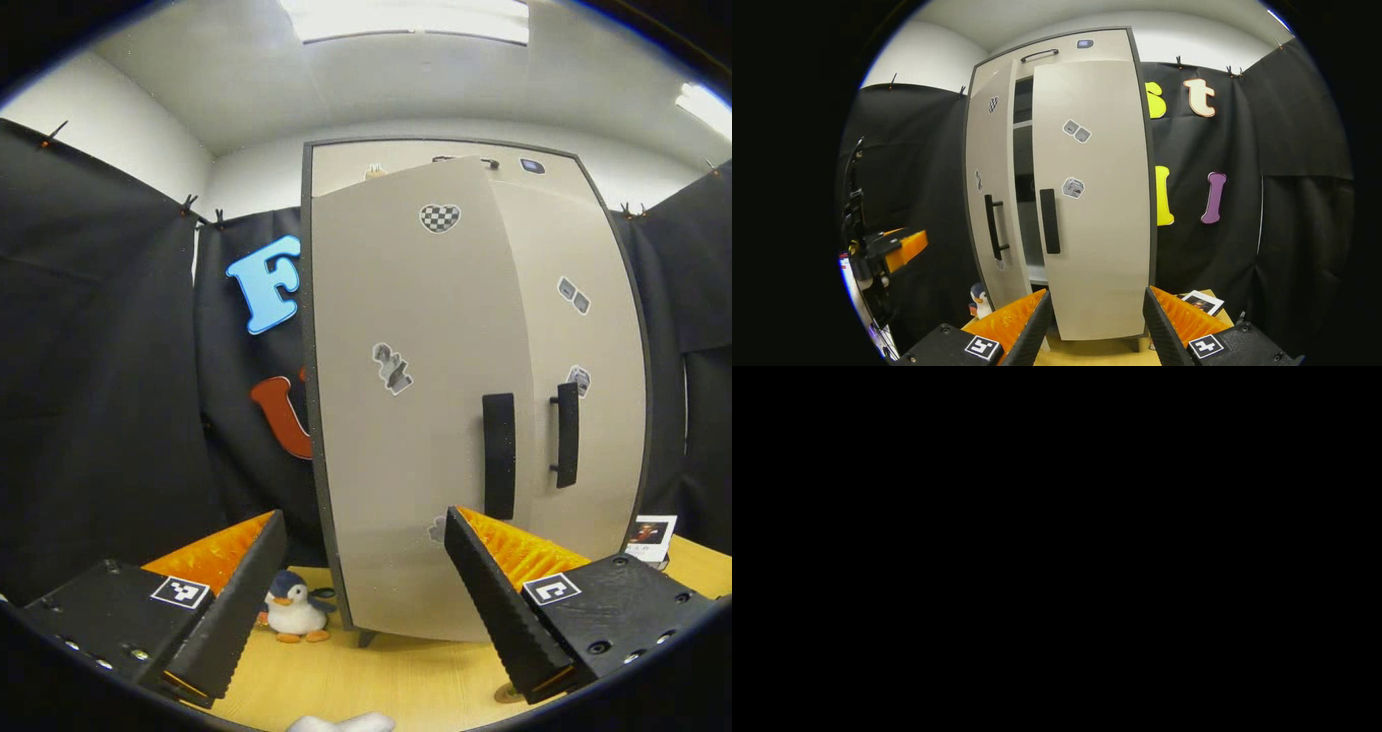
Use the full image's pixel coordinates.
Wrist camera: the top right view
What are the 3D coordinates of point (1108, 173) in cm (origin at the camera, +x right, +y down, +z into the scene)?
(10.2, -2.3, 40.8)

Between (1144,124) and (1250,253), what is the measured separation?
98.6cm

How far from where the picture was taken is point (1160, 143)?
0.830m

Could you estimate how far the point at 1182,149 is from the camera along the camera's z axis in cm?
79.5

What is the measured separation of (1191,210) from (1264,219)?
46.1 cm

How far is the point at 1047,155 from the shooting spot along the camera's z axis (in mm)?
413

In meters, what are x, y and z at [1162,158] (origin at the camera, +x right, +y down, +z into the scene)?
(0.454, -0.140, 0.827)

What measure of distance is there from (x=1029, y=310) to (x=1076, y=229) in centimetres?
30.7

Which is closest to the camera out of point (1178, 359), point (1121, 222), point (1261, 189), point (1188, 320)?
point (1178, 359)

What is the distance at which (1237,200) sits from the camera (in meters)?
0.704

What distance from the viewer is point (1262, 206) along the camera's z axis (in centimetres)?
63.0

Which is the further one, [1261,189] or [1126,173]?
[1261,189]

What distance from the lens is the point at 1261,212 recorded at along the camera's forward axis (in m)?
0.631

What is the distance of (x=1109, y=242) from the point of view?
1.327 feet

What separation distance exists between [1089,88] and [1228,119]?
835 millimetres

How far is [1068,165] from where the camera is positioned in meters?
0.410

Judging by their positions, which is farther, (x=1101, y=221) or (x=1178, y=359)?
(x=1101, y=221)
